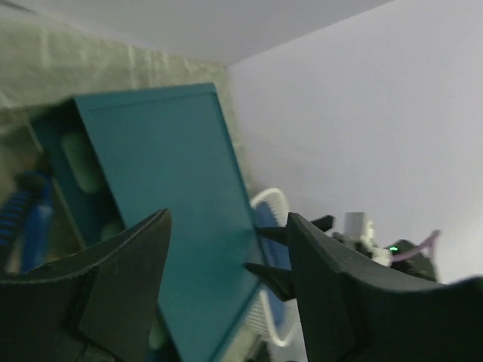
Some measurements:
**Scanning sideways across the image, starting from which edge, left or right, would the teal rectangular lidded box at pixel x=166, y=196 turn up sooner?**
left

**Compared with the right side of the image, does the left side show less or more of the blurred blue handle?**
more

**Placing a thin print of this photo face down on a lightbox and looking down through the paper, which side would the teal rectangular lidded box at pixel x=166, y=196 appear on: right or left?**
right

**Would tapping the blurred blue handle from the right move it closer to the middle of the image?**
no

